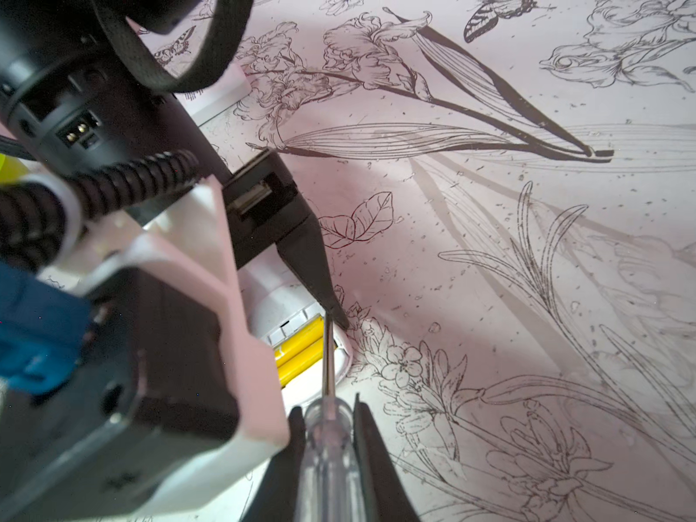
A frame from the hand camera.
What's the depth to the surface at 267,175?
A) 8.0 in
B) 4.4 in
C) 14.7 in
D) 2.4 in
B) 4.4 in
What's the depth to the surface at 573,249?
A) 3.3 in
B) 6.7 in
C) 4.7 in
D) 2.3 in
B) 6.7 in
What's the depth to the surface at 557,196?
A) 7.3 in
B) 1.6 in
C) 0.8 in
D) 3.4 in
A) 7.3 in
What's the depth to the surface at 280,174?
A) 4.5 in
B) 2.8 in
A) 4.5 in
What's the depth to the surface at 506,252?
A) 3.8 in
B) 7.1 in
B) 7.1 in
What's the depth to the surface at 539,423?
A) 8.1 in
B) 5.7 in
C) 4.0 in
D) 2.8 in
B) 5.7 in
